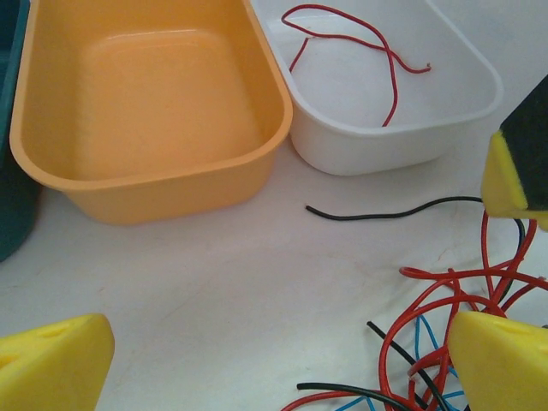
the white bin at (339, 86) along-axis offset from the fingertips ... 27.4 cm
fingertip-to-orange bin at (152, 110) lateral offset ... Left 10.8 cm
the white bin at (339, 86) L-R distance from jaws ... Right 5.9 cm
Gripper-view vertical move to the orange bin at (152, 110) ... Up
tool tip to the orange bin at (152, 110) along axis ... 22.4 cm
